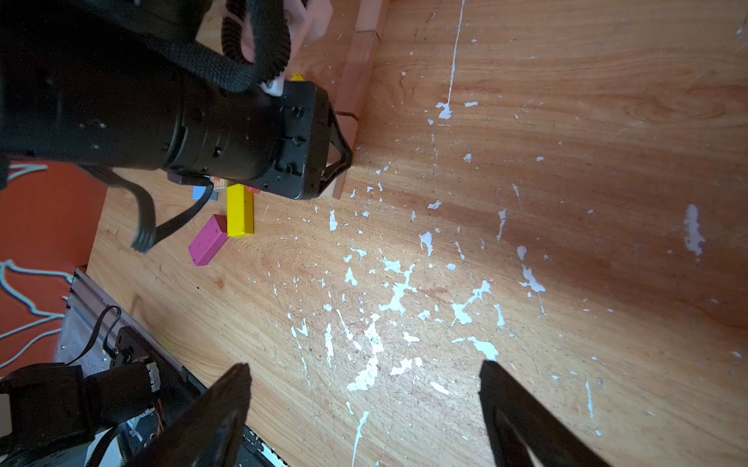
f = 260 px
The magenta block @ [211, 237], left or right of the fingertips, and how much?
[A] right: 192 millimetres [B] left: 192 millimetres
B
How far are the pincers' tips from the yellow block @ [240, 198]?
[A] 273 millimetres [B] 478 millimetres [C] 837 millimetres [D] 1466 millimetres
A
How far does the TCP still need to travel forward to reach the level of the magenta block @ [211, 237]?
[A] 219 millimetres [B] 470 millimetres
A
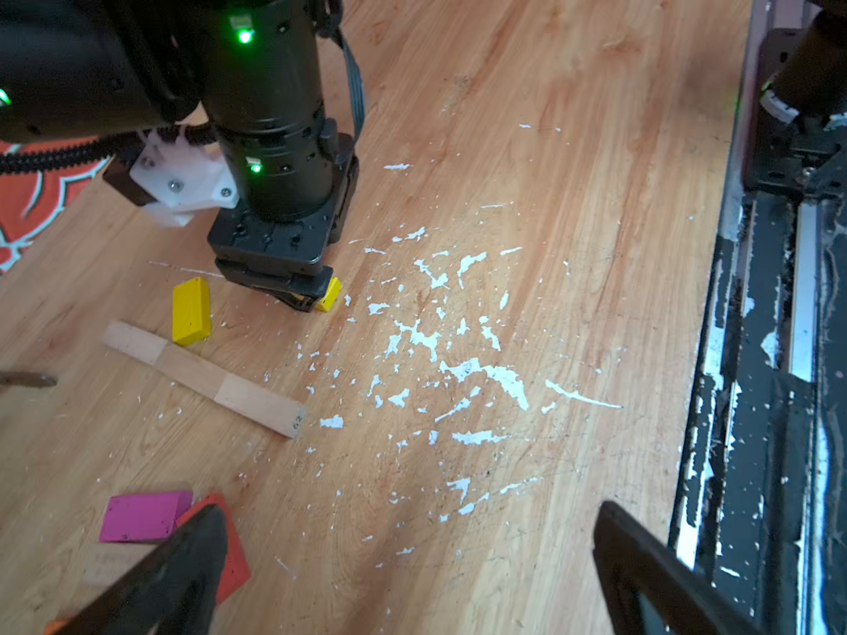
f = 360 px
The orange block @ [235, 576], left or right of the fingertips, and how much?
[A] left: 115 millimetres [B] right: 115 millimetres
A
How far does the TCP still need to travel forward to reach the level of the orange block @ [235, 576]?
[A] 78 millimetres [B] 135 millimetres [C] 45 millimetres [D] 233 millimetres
A
